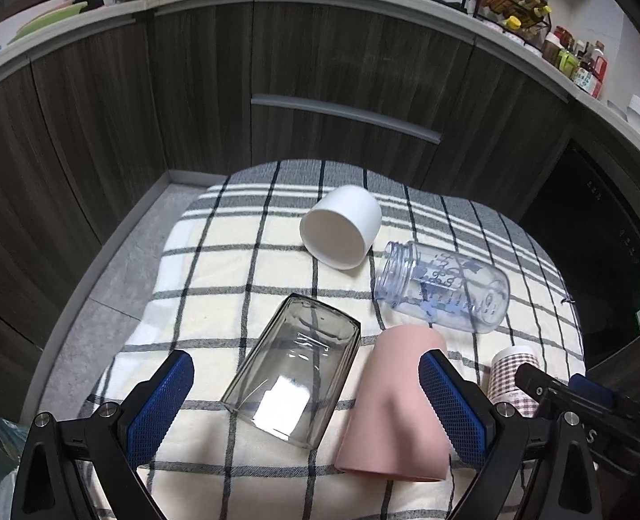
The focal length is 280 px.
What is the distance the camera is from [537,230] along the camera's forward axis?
693 millimetres

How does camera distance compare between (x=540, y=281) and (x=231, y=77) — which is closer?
(x=540, y=281)

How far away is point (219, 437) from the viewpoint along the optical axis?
15.9 centimetres

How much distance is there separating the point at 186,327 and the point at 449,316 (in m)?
0.229

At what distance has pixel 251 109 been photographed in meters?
0.752

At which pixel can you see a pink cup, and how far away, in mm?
(398, 404), 139 mm

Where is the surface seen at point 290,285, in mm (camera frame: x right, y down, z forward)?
(-28, 24, 253)

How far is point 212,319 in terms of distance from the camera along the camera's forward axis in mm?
219

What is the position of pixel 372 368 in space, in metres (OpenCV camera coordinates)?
(0.036, 0.073, 0.175)

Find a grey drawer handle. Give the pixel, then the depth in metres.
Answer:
(345, 111), 0.723 metres

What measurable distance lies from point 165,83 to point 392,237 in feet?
2.996

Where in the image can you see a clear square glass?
(293, 371)

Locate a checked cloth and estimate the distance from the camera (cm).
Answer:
[229,265], 25.7 cm

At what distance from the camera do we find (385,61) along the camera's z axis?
58.1 centimetres

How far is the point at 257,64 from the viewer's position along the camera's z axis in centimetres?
63.4

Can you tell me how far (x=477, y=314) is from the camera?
0.214 m

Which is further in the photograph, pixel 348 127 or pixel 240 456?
pixel 348 127

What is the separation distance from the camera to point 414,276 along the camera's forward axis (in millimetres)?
214

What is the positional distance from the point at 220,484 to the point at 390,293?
20.3cm

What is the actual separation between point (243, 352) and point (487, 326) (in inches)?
8.57

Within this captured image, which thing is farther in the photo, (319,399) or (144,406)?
(319,399)

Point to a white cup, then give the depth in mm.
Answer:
(340, 230), 237 mm
